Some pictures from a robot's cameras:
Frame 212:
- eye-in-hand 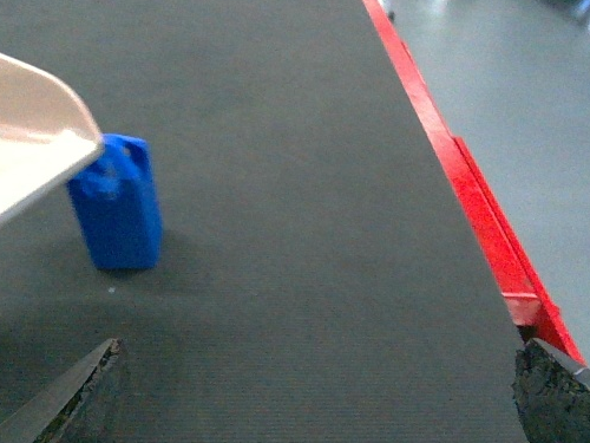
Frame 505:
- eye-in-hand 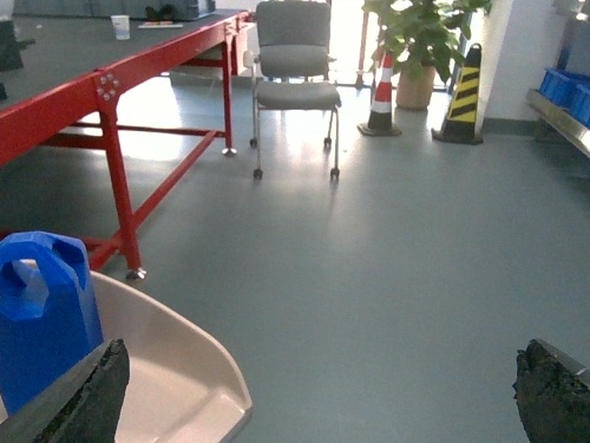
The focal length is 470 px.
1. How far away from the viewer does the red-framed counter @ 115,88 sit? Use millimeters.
1540 mm
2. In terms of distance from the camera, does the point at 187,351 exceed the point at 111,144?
Nope
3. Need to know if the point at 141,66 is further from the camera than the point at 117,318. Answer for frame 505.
Yep
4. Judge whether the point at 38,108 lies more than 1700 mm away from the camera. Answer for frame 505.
Nope
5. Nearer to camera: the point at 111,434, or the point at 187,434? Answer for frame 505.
The point at 111,434
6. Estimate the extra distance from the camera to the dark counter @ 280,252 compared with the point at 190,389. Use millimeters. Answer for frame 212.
91 mm
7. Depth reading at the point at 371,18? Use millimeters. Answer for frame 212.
804 mm
